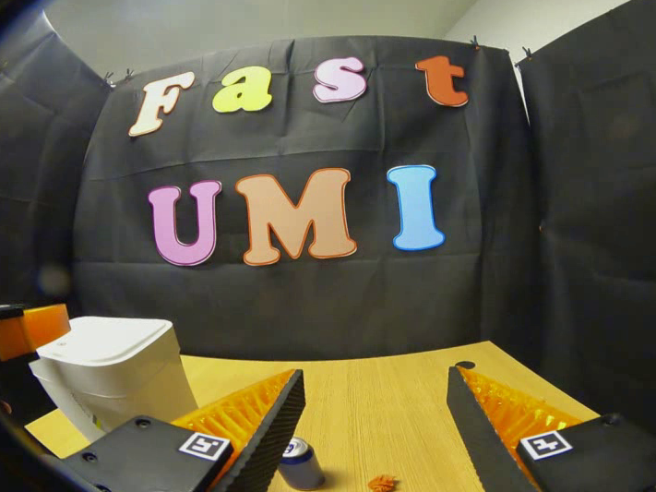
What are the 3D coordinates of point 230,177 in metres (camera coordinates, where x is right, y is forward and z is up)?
(-0.378, 1.103, 0.297)

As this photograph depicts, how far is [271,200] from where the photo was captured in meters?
1.081

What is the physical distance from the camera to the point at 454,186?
1088 mm

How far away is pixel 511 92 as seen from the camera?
1077mm

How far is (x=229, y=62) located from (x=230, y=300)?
1199mm

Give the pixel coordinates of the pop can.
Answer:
(302, 462)

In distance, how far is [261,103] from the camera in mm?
1121

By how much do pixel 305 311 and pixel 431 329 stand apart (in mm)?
476

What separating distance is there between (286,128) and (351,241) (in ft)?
1.861

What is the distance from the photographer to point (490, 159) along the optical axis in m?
1.076

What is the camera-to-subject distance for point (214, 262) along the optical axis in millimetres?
1093

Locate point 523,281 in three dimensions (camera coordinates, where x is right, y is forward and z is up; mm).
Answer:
(818, 1089, -159)

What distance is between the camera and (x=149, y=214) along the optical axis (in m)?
1.073

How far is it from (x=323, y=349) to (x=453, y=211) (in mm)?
768

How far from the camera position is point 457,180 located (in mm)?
1088

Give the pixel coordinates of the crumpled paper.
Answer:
(383, 484)
